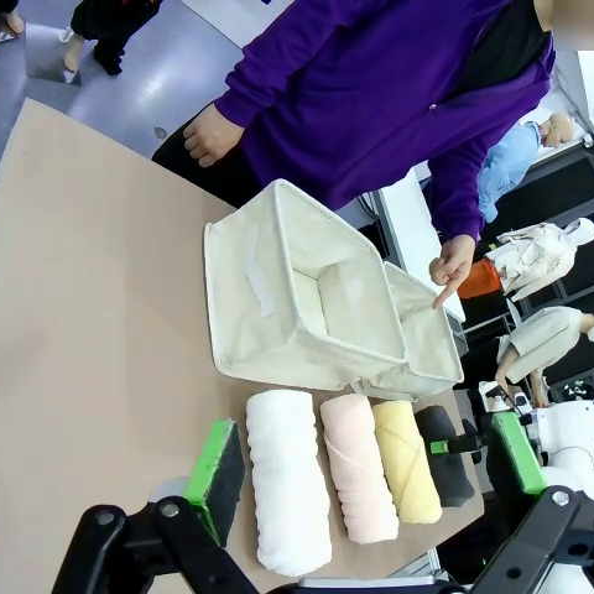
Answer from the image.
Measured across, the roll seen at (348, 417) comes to 2.9 inches.
